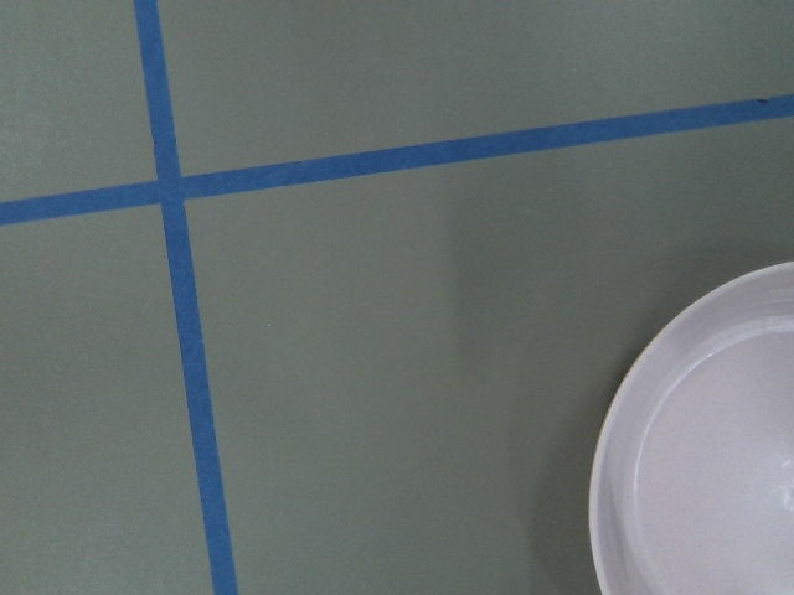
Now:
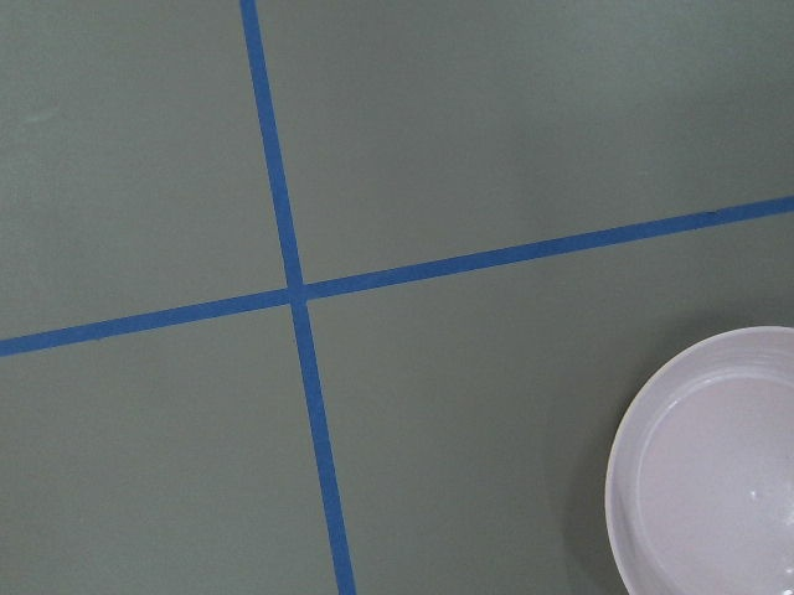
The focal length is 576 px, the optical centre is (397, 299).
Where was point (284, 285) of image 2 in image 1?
[154, 177]
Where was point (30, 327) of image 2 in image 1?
out of view
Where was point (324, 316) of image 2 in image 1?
[208, 223]
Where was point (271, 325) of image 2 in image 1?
[133, 233]
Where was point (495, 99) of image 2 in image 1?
out of view
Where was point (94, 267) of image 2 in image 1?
out of view
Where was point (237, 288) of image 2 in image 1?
[87, 178]
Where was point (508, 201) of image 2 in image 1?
[477, 71]
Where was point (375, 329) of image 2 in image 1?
[280, 244]
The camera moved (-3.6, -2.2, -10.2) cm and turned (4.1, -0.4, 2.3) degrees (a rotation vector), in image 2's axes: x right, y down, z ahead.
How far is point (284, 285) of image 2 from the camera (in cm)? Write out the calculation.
Match in image 1: (154, 177)
Lens distortion: small
Corrected for the turn = (154, 177) rotated by (-4.1, 0.4, -2.3) degrees = (158, 229)
Parallax in x = 158 − 284 = -126 px
Pixels from centre = 158 − 397 = -239 px
Depth = (focal length × move right − pixels from centre × move ahead) ÷ parallax = (576 × (-3.6) − (-239) × (-10.2)) ÷ (-126) = (-2073.6 − 2437.8) ÷ (-126) = -4511.4 ÷ (-126) = 35.8 cm
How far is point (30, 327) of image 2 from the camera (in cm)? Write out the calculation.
Match in image 1: out of view, so can't triangulate
Depth ≈ 35.2 cm
